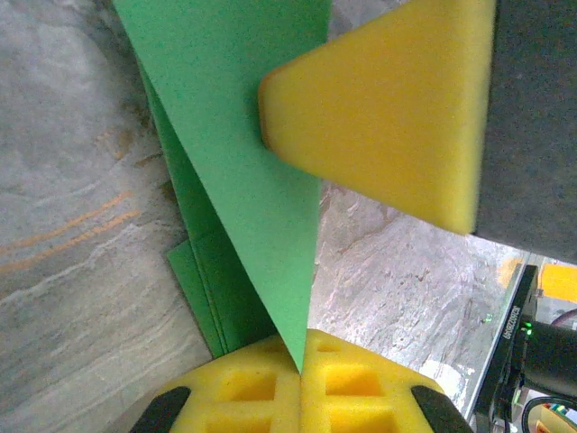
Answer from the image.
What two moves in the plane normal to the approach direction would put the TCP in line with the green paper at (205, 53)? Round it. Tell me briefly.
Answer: Roughly 2 centimeters left and 7 centimeters up.
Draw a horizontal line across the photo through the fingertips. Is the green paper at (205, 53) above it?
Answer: Yes.
